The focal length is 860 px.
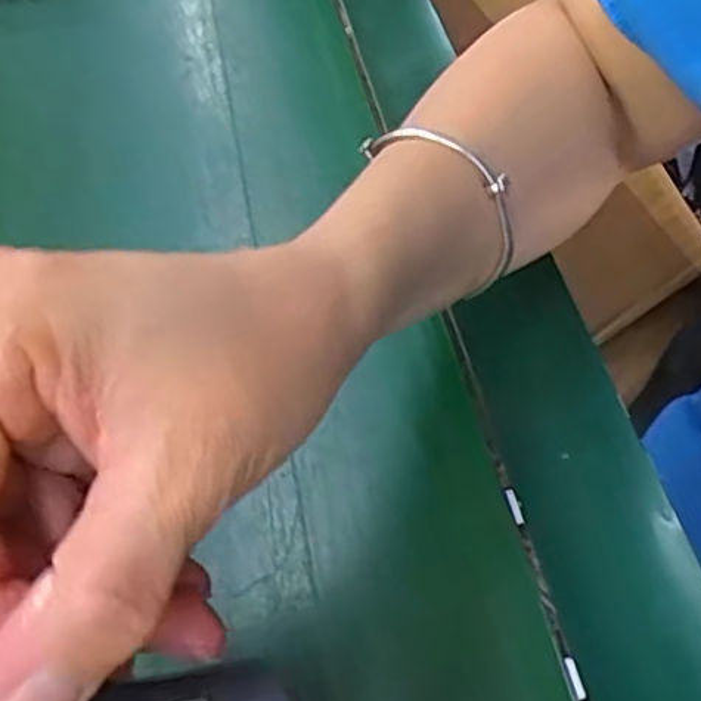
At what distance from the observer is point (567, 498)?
297 millimetres

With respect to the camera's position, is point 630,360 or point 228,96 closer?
point 228,96

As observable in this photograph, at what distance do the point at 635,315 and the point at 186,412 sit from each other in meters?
0.41

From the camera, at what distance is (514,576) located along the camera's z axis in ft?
1.07

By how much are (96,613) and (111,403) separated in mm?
37

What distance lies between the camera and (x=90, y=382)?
0.547 ft

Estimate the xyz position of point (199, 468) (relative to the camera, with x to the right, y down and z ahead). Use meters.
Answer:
(-0.028, 0.022, 0.167)

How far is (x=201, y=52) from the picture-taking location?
48.4 cm

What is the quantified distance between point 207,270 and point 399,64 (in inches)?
12.36

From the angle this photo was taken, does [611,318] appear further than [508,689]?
Yes

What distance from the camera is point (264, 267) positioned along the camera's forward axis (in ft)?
0.63

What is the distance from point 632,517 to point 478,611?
0.239 ft

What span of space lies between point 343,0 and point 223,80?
9.4 centimetres

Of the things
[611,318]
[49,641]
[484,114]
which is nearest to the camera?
[49,641]

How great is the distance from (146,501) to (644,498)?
19.0 centimetres

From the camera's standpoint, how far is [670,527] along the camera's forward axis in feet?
0.93

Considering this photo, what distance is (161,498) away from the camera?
16.3 cm

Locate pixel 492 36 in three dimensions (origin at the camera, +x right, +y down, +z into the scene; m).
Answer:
(0.055, -0.122, 0.326)

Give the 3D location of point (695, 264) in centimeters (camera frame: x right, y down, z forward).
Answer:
(18.7, -4.6, 45.0)

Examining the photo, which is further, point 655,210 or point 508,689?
point 655,210

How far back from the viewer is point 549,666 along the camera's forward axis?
32.0 centimetres

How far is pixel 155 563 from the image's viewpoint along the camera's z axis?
0.16m

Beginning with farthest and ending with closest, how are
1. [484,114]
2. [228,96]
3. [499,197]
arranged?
1. [228,96]
2. [484,114]
3. [499,197]
